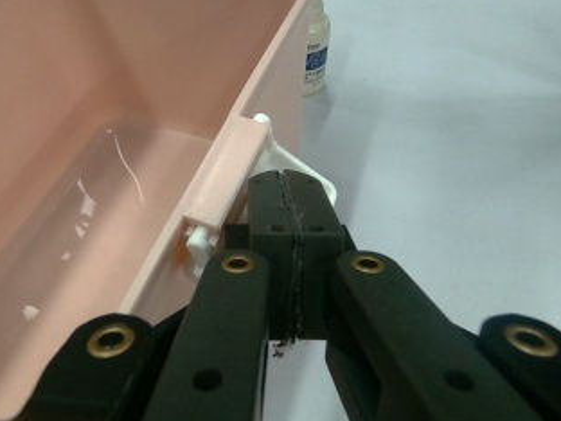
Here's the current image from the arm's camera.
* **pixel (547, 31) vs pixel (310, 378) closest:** Pixel (310, 378).
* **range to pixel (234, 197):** 8 cm.
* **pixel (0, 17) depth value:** 18 cm.
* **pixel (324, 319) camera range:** 8 cm.
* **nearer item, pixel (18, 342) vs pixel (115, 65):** Pixel (18, 342).
